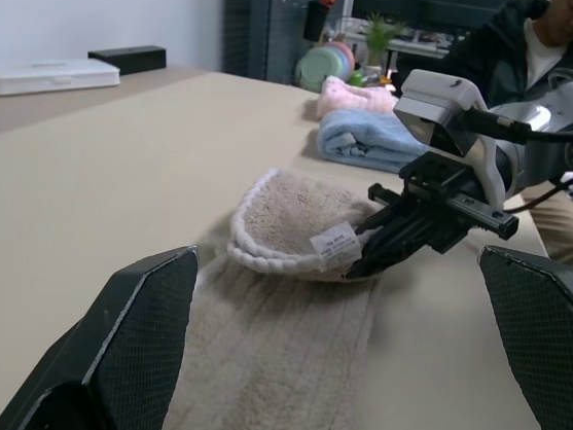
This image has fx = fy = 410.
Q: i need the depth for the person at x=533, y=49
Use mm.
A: 1128mm
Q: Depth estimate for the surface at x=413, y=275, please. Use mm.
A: 291mm
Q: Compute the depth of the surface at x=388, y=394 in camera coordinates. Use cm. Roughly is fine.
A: 20cm
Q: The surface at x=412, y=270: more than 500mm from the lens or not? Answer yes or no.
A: No
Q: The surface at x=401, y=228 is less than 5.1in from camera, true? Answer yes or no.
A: No
